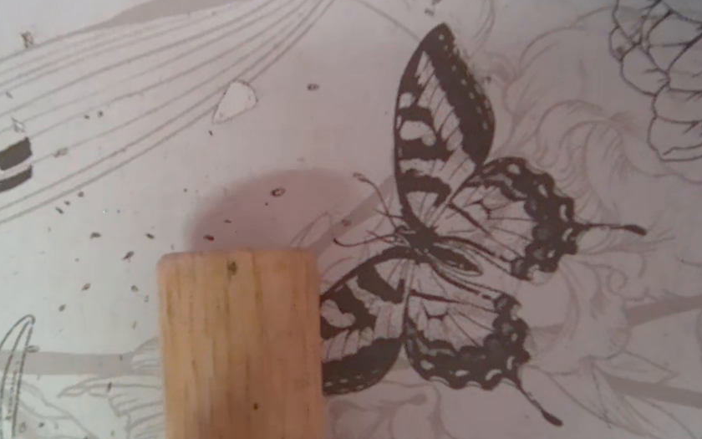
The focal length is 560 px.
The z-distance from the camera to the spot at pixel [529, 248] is 143 millimeters.
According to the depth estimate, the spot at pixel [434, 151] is 141 millimeters from the camera.
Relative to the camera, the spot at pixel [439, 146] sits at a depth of 142 millimeters.
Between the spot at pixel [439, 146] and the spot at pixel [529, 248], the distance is 31 millimeters.
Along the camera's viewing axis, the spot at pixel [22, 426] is 122 millimeters out.
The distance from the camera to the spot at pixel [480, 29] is 145 millimeters.
